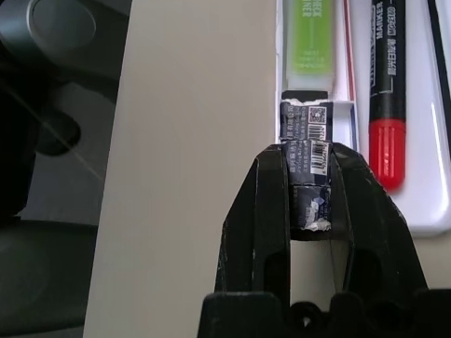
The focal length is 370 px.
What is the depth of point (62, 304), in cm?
31.4
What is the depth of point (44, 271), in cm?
30.9
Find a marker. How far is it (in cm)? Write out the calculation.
Position in the image: (389, 47)
Edge pixels: (370, 78), (404, 78)
Apparent size = 404 − 370 = 34 px
Real size ≈ 1.6 cm
Depth = focal length × real size ÷ apparent size = 370 × 1.6 ÷ 34 = 17.4 cm
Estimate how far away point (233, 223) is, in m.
0.09
